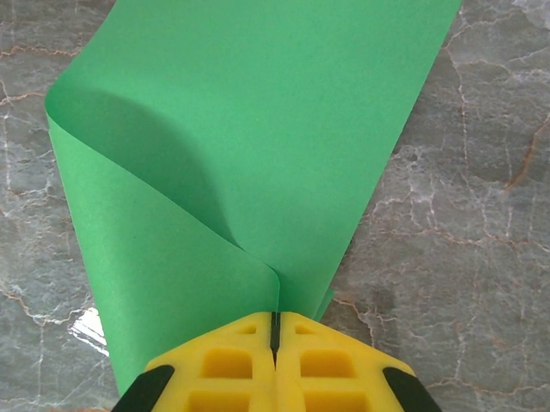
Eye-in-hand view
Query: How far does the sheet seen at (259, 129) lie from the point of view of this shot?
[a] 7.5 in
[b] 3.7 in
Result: b
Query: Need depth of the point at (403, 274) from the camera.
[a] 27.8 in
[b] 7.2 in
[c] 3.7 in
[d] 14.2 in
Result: c
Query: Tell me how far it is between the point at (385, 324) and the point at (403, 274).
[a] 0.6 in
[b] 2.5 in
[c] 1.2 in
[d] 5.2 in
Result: a
